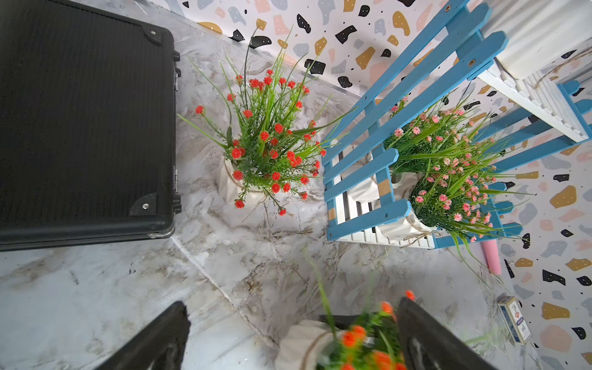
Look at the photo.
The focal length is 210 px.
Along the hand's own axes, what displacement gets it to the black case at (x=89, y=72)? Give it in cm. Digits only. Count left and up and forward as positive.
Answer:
+24.2, +9.6, +22.0
